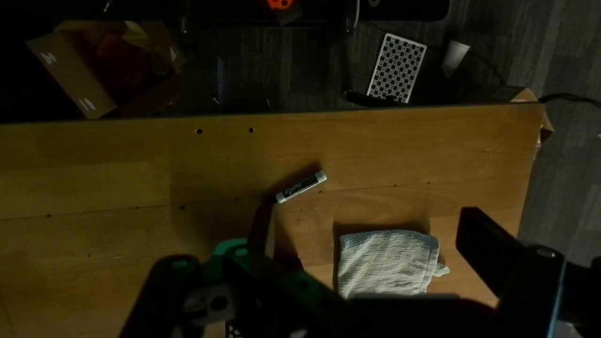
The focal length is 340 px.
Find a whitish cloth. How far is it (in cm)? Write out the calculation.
Position in the image: (389, 264)
Edge pixels: (339, 265), (437, 260)
Apparent size = √((437 - 339)² + (265 - 260)²) = 98 px
Actual size ≈ 19.3 cm
Depth = focal length · actual size / apparent size = 340 · 19.3 / 98 = 67.0 cm
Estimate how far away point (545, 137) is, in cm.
155.7
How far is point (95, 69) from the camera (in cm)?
112.9
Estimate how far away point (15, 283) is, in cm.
55.4
